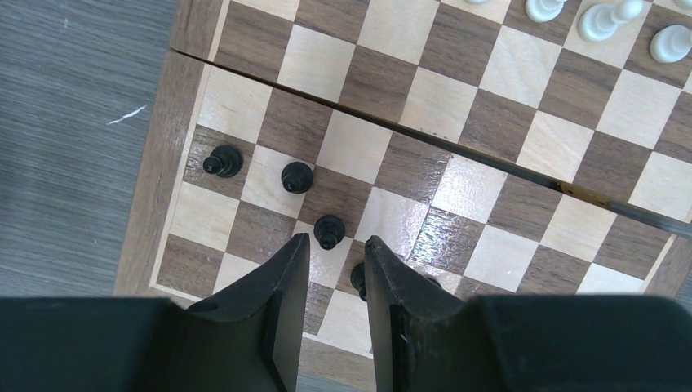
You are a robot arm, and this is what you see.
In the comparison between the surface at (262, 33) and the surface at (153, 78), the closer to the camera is the surface at (262, 33).
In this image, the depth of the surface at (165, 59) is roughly 16.6 cm.
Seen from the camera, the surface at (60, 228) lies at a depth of 21.1 cm.
